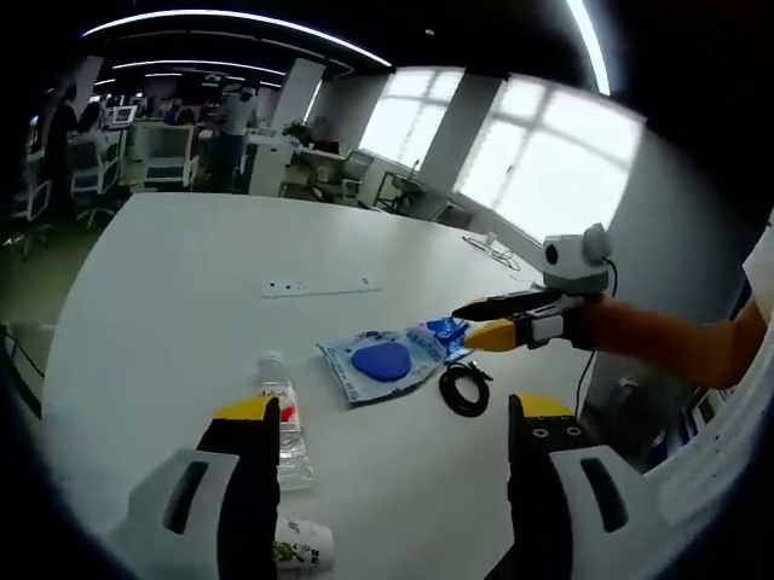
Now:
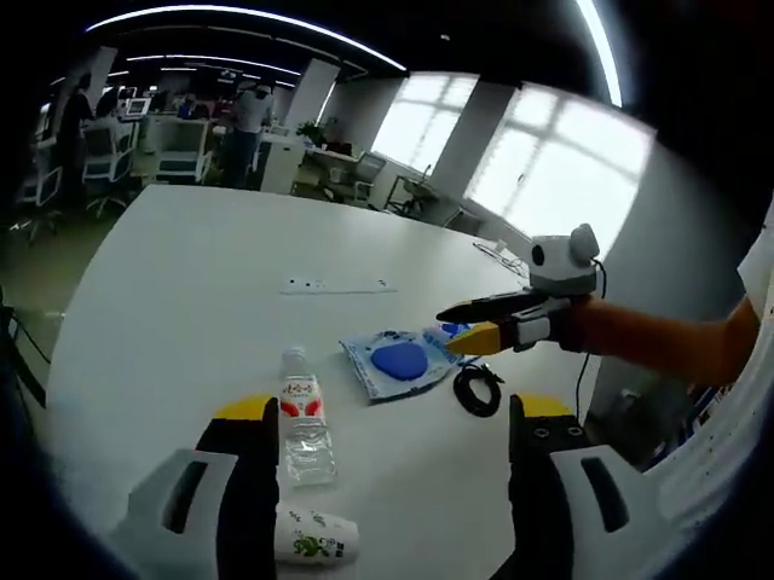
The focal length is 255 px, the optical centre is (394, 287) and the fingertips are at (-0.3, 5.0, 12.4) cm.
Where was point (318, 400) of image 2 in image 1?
[292, 405]
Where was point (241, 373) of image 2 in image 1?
[221, 380]
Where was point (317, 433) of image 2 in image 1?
[291, 439]
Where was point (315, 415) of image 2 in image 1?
[289, 421]
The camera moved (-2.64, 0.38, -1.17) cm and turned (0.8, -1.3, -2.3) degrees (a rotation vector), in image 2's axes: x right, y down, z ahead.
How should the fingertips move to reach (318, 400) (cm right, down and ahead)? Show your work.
In image 1: (292, 405)
Lens distortion: too large to triangulate
Estimated depth ≈ 24.9 cm
Right of the camera ≈ -8.3 cm
Down from the camera ≈ 12.3 cm
Offset = (right, down, depth) - fingertips = (-8.3, 12.3, 24.9) - (-0.3, 5.0, 12.4) = (-8.0, 7.3, 12.5) cm
Between the fingers? no
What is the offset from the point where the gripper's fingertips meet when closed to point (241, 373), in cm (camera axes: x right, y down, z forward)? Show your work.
In image 1: (221, 380)
Lens distortion: too large to triangulate
Estimated depth ≈ 27.8 cm
Right of the camera ≈ -20.2 cm
Down from the camera ≈ 11.5 cm
Offset = (right, down, depth) - fingertips = (-20.2, 11.5, 27.8) - (-0.3, 5.0, 12.4) = (-19.9, 6.5, 15.4) cm
Between the fingers? no
